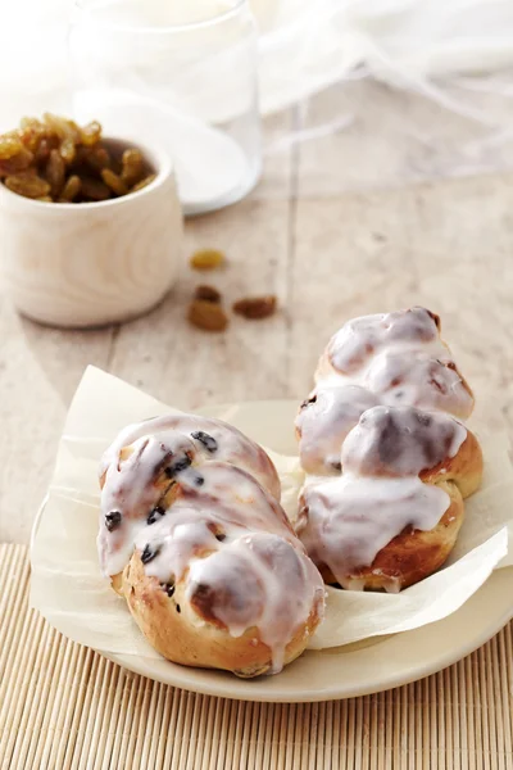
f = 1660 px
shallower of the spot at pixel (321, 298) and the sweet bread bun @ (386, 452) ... The sweet bread bun @ (386, 452).
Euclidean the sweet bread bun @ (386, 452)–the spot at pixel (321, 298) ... 28.9 centimetres.
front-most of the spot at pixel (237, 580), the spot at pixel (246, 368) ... The spot at pixel (237, 580).
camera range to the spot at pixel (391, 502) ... 62.3 centimetres.
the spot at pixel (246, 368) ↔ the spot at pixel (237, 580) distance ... 28.3 centimetres.
